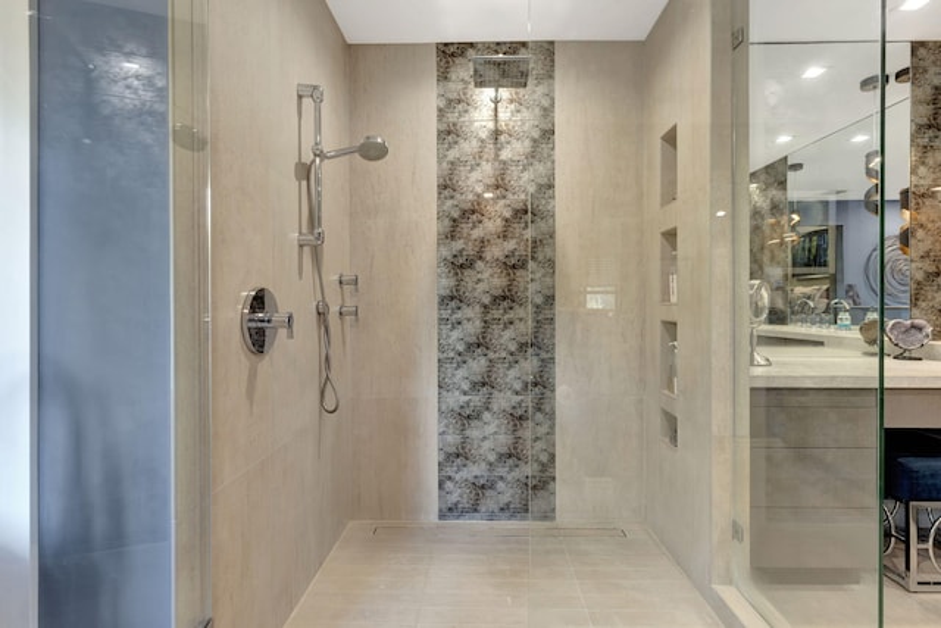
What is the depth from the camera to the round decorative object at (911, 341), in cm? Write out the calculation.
Edge pixels: (885, 336), (932, 336)
Real size parallel to the image plane ≈ 20.8 cm
Size in the image = 932 - 885 = 47 px
Focal length ≈ 530 px
Depth = focal length · real size / size in the image = 530 · 20.8 / 47 = 234.6 cm
